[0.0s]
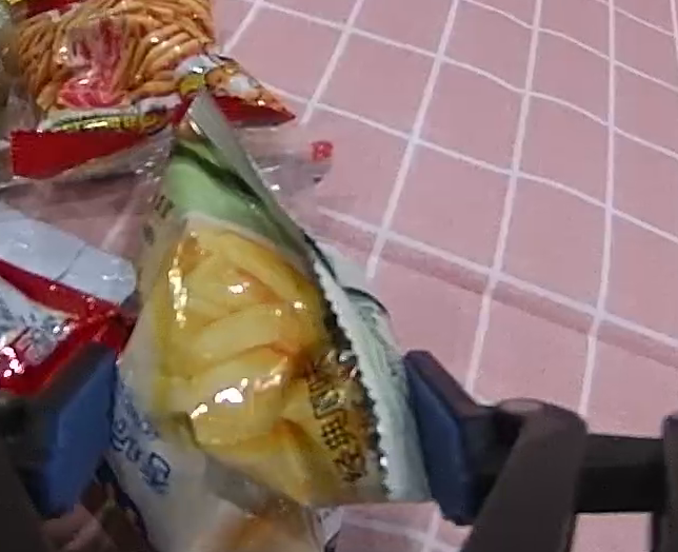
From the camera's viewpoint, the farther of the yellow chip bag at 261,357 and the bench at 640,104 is the bench.
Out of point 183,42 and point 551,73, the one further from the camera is point 551,73.
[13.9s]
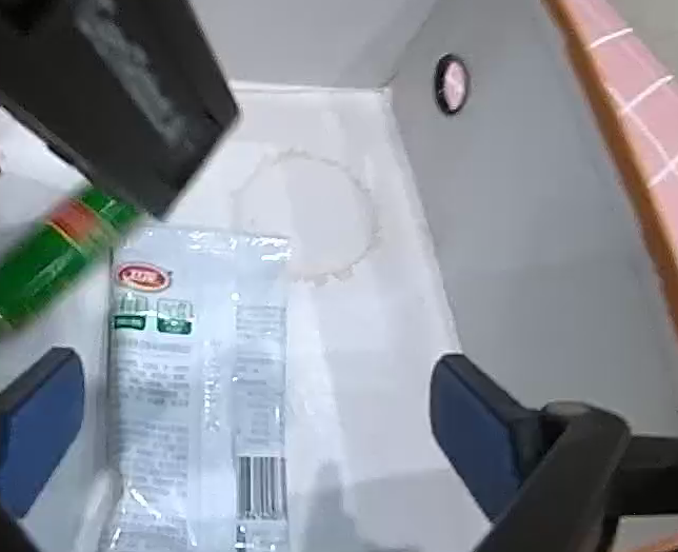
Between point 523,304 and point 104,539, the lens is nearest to point 104,539.
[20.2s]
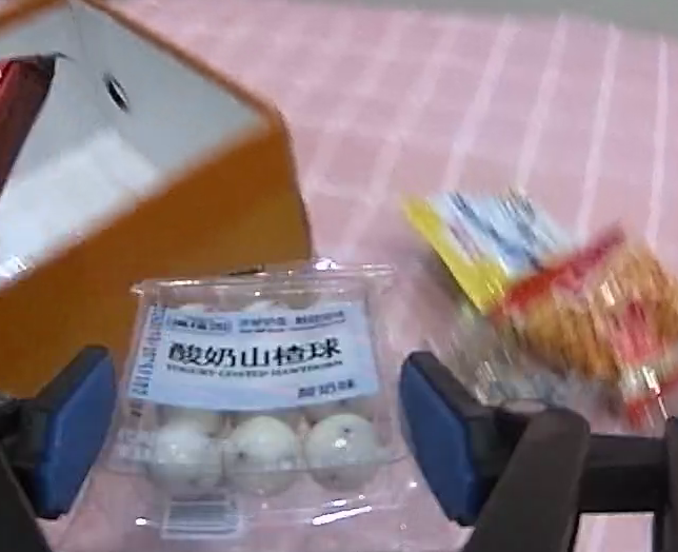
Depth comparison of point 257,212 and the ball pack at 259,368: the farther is point 257,212.
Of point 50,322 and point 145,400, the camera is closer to point 145,400.
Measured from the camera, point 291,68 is 53.0 centimetres away.
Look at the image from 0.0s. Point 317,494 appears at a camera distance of 12.6 centimetres.
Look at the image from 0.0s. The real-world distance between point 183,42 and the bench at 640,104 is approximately 20.4 centimetres.
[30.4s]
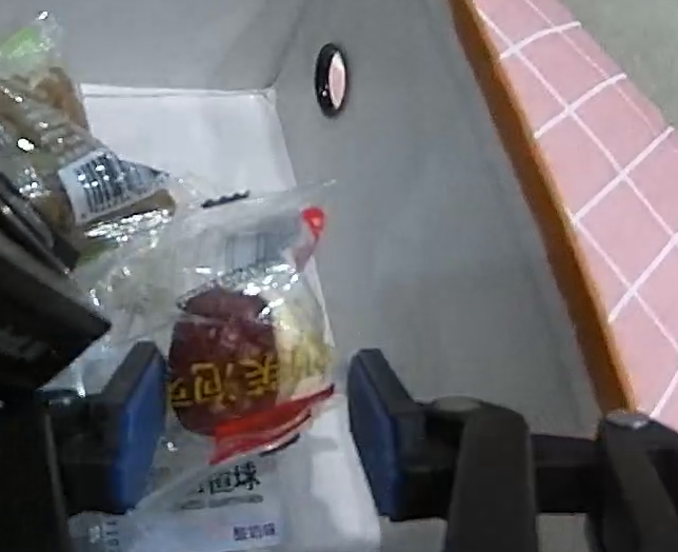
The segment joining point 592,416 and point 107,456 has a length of 9.5 centimetres.
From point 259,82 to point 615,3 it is 25.2 centimetres.
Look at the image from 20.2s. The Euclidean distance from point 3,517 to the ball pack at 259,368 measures 7.9 centimetres.
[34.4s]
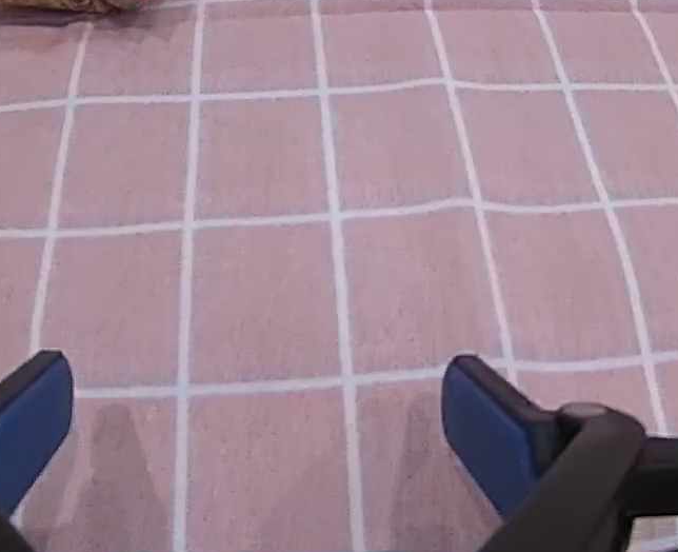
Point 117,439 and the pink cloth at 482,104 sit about 14.1 centimetres from each other.
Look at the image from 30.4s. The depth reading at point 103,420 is 10.0 centimetres.
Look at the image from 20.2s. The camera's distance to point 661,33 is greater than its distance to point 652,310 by 22.4 centimetres.
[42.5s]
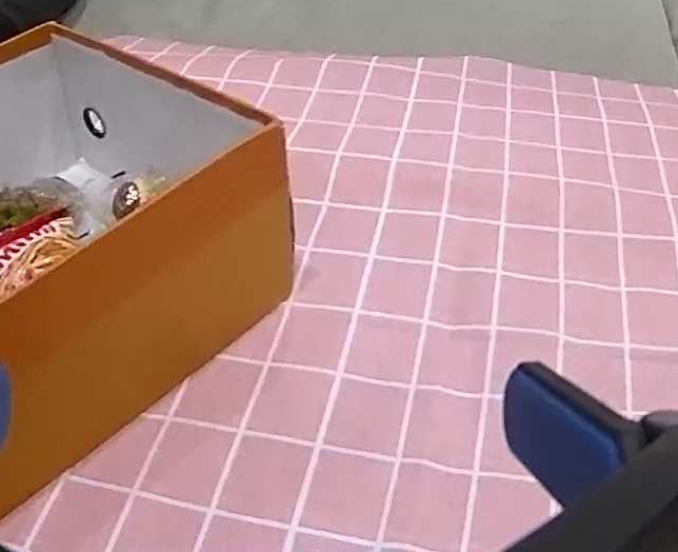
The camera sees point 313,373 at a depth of 41.5 centimetres.
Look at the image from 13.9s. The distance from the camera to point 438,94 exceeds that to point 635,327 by 9.0 centimetres.
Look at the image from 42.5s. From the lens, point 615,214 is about 50.2 centimetres away.
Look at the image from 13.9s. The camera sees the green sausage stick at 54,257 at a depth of 23.5 centimetres.
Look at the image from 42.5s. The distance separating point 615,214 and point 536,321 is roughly 11.5 centimetres.
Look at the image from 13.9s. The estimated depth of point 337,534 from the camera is 25.4 centimetres.
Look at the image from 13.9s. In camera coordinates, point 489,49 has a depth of 26.9 centimetres.
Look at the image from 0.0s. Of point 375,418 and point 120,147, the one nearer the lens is point 375,418.
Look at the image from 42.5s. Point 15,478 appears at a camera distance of 34.1 centimetres.
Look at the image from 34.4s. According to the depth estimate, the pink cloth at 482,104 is 23.1 centimetres from the camera.
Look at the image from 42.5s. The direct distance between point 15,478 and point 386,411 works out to 18.5 centimetres.
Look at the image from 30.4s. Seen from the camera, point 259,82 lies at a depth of 28.2 centimetres.
